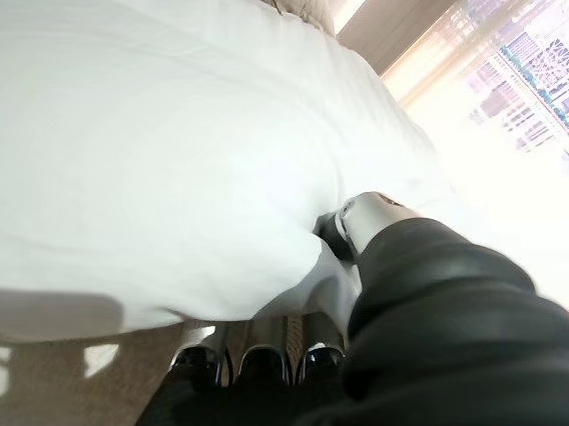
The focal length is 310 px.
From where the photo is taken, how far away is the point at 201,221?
0.104 meters

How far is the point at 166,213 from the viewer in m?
0.102

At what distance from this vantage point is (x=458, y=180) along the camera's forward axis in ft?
9.529

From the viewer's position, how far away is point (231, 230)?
0.107 meters

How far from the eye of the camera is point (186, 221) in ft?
0.339

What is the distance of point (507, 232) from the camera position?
108.94 inches

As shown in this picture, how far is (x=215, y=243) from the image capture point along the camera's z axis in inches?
4.17

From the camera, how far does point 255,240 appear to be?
109 mm

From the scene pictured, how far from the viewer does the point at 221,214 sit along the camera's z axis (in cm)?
10.7
